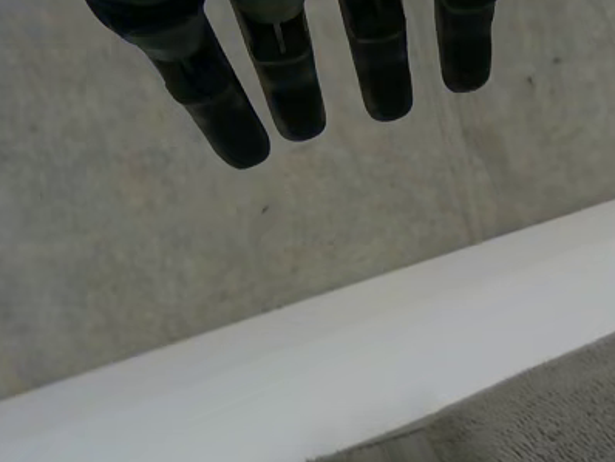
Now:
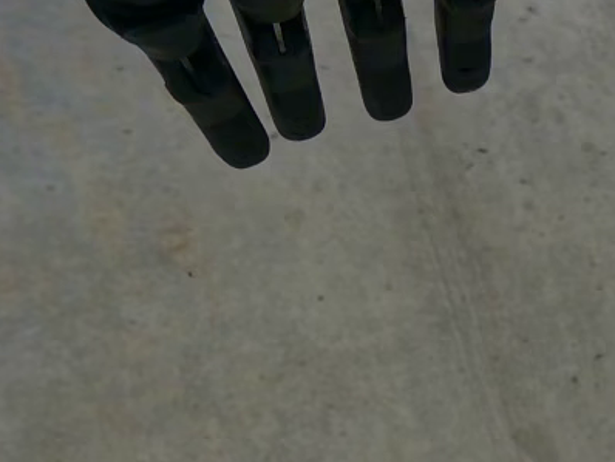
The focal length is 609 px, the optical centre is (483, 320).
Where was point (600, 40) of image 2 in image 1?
out of view
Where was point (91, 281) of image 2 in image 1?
out of view
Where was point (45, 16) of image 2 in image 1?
out of view
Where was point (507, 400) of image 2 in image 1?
[460, 96]
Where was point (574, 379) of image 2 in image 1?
[529, 80]
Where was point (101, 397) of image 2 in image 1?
[19, 40]
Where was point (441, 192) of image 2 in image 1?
out of view
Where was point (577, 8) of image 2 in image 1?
out of view
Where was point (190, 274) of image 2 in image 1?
out of view
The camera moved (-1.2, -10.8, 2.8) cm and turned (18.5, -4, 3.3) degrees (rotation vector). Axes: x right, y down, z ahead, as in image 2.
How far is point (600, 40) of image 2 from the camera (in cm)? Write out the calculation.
In image 1: out of view, so can't triangulate
Depth by eye: about 71.7 cm
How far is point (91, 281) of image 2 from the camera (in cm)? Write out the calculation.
In image 1: out of view, so can't triangulate
Depth by eye: about 54.7 cm
